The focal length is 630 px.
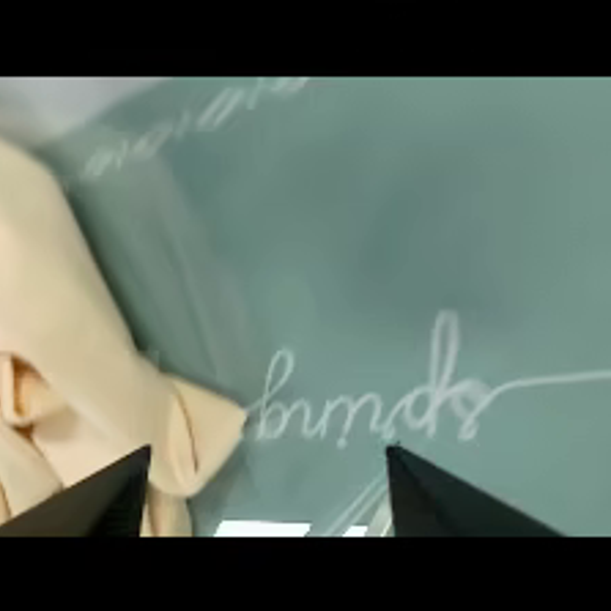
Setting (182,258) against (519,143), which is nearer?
(519,143)

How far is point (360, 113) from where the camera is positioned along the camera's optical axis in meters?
0.208

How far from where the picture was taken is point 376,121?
0.206 meters

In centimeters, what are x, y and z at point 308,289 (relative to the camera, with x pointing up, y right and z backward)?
(0.6, 0.1, -23.3)

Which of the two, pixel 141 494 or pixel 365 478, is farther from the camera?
pixel 365 478

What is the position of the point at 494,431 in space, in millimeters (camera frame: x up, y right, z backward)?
(-42, 63, -212)

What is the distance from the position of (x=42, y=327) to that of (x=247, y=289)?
0.083 meters

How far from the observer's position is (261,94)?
0.729 ft

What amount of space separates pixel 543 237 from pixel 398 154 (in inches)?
2.00

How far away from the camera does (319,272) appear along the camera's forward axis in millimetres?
229

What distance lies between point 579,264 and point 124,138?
0.583 ft

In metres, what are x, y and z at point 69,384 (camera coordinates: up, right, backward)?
(-0.032, -0.094, -0.245)

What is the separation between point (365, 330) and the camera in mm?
226

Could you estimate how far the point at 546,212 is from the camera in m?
0.187

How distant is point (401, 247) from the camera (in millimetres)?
211

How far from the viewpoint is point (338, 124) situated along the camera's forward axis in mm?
213

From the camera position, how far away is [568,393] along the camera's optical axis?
0.197m

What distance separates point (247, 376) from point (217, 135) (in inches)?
3.78

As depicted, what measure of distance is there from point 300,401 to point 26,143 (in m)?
0.174

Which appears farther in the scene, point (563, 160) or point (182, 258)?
point (182, 258)

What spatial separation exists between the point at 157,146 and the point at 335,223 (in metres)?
0.083
